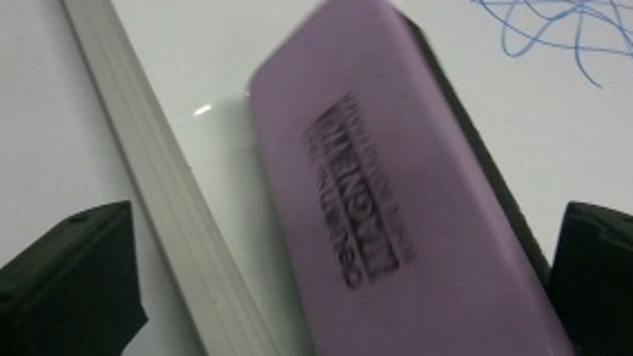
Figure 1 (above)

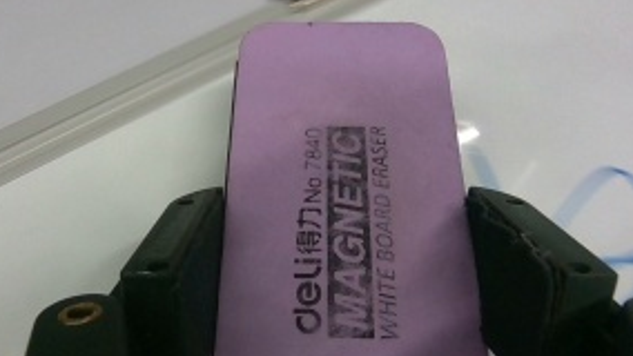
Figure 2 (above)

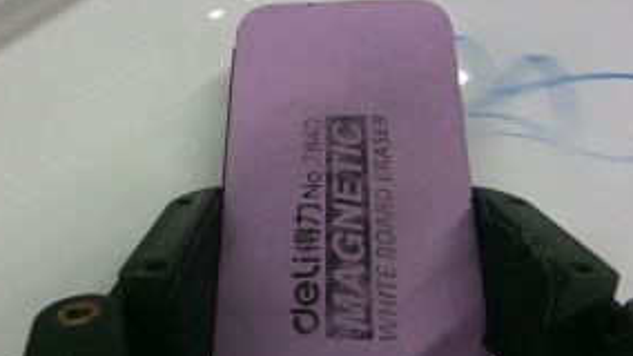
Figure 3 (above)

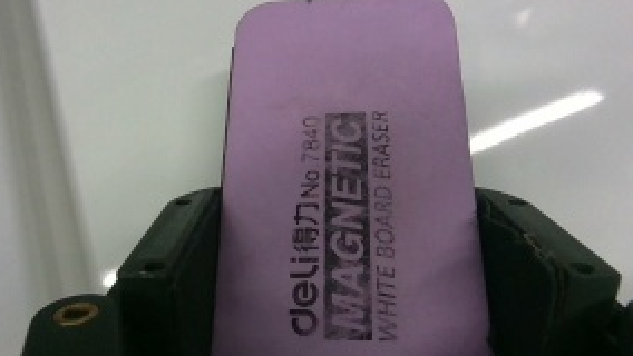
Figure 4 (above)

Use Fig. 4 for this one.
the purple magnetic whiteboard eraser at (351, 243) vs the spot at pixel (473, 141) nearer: the purple magnetic whiteboard eraser at (351, 243)
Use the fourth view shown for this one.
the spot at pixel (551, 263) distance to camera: 6.7 centimeters
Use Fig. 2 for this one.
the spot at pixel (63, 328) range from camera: 6.0 centimeters
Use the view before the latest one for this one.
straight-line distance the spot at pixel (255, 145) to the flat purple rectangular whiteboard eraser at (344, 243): 2.6 centimeters
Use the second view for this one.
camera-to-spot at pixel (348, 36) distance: 10.9 centimeters
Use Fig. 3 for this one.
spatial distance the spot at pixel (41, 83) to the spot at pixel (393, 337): 13.3 centimeters
